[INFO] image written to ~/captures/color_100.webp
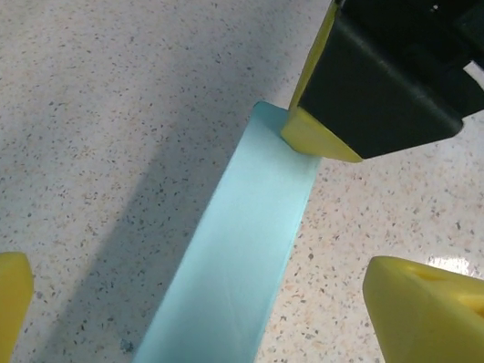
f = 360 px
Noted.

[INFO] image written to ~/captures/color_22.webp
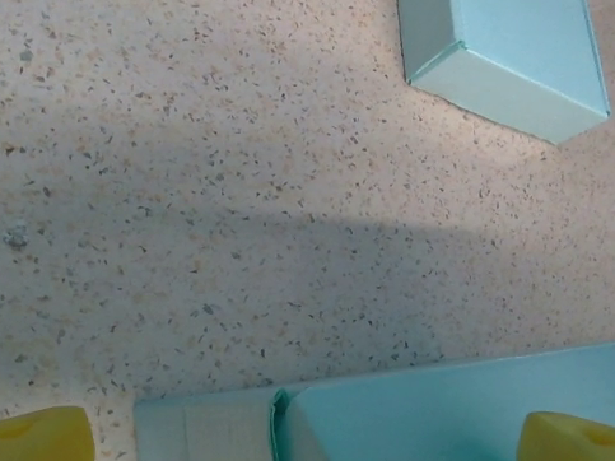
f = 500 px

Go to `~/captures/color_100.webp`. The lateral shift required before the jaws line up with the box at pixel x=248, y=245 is 0.023 metres to the right.
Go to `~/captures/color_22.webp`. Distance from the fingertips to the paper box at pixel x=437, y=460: 0.025 metres.
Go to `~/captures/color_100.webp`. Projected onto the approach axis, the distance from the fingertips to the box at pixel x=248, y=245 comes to 0.052 metres.
